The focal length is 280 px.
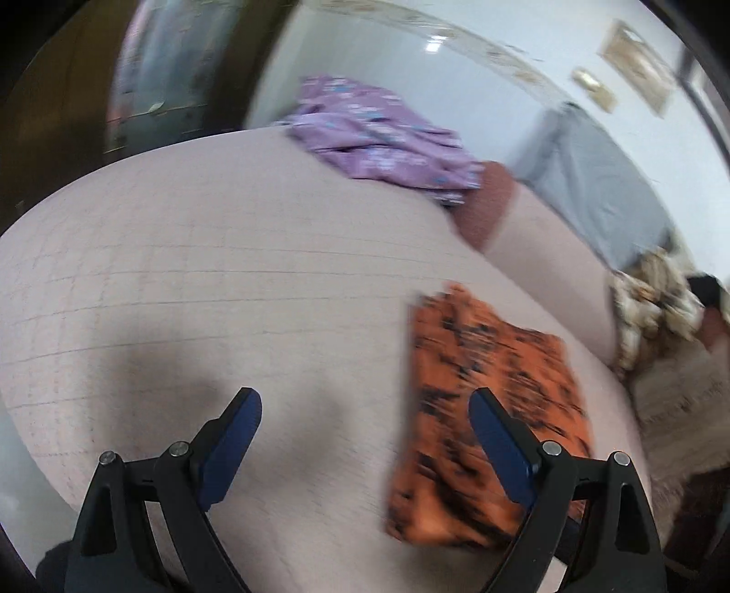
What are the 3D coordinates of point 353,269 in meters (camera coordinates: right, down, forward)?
(-0.010, -0.045, 0.289)

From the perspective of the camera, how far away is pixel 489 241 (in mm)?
574

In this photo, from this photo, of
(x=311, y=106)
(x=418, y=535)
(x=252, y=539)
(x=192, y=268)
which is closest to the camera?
(x=252, y=539)

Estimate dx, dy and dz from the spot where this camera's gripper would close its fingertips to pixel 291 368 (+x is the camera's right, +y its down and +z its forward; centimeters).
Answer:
(-4.7, 0.2, 4.7)

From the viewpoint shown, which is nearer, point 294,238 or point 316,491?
point 316,491

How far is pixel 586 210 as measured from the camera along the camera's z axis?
57.5 cm

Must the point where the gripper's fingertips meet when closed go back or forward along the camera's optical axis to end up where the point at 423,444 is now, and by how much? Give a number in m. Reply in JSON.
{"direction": "forward", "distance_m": 0.032}

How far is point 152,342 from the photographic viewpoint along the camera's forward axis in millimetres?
137

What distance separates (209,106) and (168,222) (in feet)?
2.09

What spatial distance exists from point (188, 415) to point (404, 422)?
0.470 ft

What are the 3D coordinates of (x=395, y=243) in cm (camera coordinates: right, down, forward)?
(4.5, -9.7, 38.1)

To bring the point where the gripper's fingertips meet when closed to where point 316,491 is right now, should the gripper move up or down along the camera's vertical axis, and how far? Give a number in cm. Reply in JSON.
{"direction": "down", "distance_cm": 6.3}

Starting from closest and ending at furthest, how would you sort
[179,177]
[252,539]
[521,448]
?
[521,448], [252,539], [179,177]

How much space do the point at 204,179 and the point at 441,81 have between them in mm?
751

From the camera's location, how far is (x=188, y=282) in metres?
0.18

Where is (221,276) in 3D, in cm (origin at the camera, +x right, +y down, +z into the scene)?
(-11.1, -2.9, 19.9)

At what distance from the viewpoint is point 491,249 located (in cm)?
57.9

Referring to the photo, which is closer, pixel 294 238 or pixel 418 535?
pixel 418 535

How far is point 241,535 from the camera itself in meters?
0.10

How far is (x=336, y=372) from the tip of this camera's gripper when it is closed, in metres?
0.07

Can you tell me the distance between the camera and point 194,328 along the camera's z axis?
0.16 m

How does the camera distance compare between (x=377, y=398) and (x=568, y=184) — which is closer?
(x=377, y=398)

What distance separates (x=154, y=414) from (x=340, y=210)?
1.102 feet

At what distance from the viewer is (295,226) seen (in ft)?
0.96

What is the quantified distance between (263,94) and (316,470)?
101.7 cm

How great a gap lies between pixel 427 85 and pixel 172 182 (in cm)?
77.0

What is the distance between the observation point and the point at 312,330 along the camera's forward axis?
20.9cm
